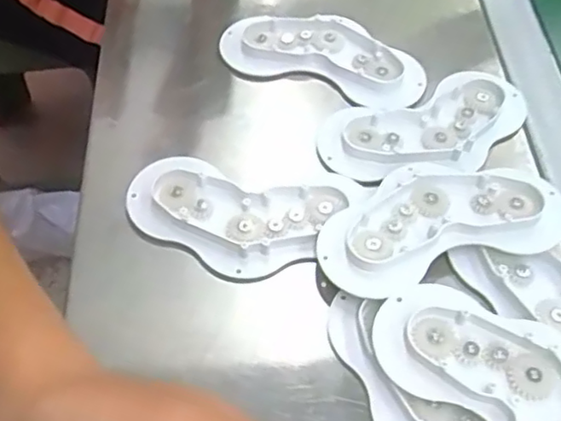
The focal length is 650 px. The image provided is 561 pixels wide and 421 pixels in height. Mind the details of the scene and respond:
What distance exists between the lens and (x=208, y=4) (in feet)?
1.713

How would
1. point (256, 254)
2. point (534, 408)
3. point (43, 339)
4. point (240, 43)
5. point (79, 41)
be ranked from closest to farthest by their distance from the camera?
point (43, 339), point (534, 408), point (256, 254), point (240, 43), point (79, 41)

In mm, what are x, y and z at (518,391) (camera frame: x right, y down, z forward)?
(118, 89, 318)

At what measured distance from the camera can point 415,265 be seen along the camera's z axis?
35.8 cm

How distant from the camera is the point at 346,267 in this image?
36.4 cm

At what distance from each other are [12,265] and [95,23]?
576 millimetres

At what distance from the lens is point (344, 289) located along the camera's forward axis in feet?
1.179

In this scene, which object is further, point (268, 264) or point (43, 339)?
point (268, 264)

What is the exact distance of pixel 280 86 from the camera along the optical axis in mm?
462

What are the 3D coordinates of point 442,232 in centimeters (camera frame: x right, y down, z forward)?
(9.3, 1.3, 37.1)

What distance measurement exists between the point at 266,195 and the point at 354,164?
6.6 centimetres

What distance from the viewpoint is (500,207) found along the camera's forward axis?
38.7 centimetres

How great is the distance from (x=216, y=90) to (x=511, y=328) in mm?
255

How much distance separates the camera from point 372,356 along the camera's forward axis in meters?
0.338

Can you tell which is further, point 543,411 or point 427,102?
point 427,102

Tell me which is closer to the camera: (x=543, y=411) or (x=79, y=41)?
(x=543, y=411)

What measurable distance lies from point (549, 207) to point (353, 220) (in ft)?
0.373

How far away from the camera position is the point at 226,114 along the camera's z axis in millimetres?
446

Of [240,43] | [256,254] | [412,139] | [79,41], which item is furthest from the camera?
[79,41]

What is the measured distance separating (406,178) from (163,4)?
262 mm

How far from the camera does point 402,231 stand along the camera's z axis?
1.221 ft

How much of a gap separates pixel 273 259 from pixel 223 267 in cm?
3.0

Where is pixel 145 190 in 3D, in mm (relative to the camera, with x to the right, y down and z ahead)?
(-83, -12, 399)
